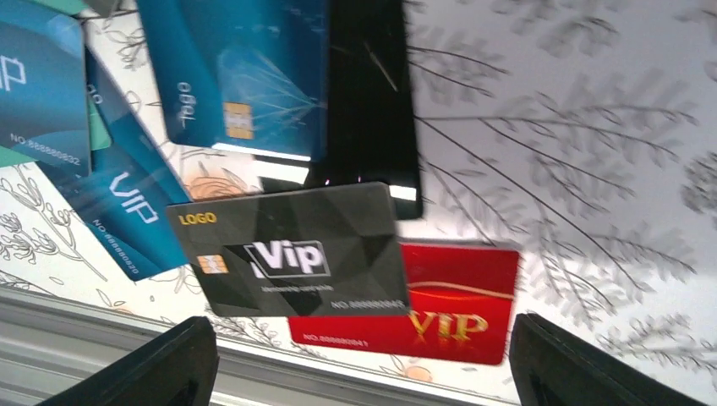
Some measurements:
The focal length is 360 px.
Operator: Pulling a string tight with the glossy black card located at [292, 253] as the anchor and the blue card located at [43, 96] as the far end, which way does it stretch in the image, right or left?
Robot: left
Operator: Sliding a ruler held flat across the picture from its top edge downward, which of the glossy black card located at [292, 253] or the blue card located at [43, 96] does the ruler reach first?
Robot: the blue card
